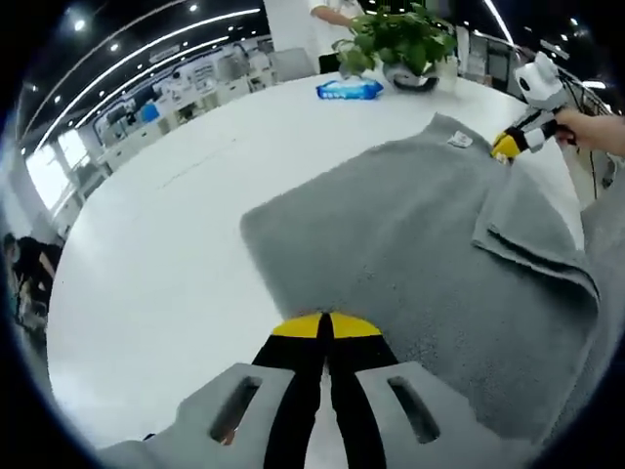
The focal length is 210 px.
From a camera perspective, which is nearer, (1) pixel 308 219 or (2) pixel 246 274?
(2) pixel 246 274

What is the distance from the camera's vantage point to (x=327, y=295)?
130 millimetres

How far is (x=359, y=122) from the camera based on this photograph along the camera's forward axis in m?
0.330

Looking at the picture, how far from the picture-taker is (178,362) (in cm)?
10.5

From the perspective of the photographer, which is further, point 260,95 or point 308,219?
point 260,95

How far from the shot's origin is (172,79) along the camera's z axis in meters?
2.490

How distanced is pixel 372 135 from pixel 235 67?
3.342 meters

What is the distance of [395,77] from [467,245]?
560 millimetres

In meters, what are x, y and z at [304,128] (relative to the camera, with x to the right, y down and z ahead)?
(-0.029, -0.177, 0.339)

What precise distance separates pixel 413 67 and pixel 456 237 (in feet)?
1.718

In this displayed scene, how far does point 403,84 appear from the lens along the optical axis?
1.553 ft

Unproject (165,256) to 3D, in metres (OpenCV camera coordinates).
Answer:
(-0.168, 0.031, 0.178)

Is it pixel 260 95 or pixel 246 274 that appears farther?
pixel 260 95

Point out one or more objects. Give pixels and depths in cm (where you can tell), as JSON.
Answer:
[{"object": "flat blue packet", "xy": [350, 91], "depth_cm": 44.1}, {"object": "small white label", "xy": [458, 139], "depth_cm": 24.1}, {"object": "round white table", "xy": [166, 243], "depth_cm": 19.1}, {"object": "green potted plant", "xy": [399, 38]}]

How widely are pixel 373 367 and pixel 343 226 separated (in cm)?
11.6

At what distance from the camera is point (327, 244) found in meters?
0.156

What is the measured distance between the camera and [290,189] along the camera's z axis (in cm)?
21.9

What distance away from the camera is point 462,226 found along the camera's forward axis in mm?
146
